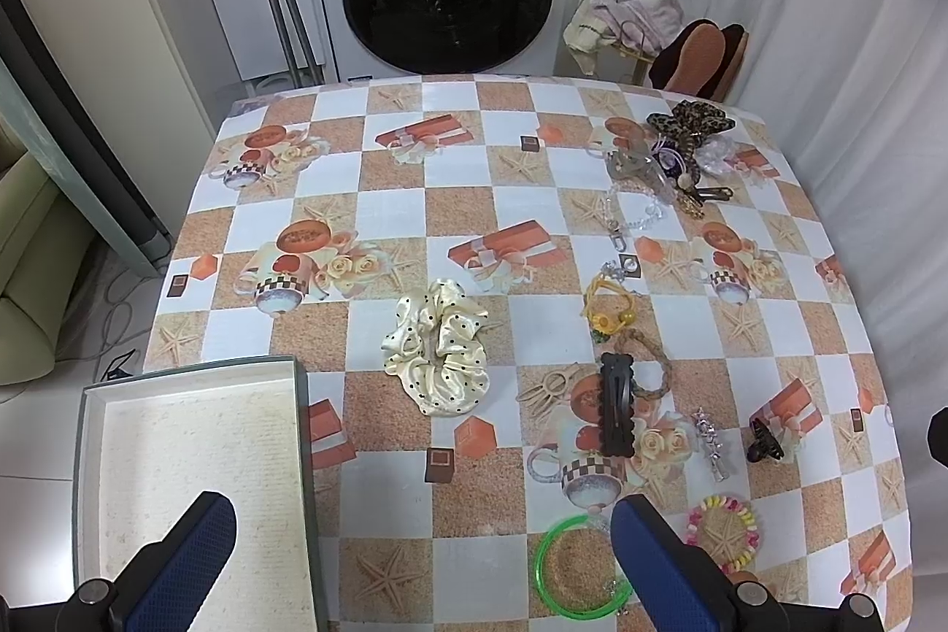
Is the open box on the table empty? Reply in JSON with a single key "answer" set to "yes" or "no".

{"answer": "yes"}

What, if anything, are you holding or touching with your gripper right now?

The gripper is open and doesn't appear to be holding anything.

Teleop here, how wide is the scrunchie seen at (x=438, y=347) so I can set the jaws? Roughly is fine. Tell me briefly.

The real width of the scrunchie seen at (x=438, y=347) is roughly 74 millimeters.

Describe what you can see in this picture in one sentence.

Two dark gripper fingers reach over a table with a checked, printed cover, where an open box sits on the left and hair accessories and bracelets are spread out across the middle and right.

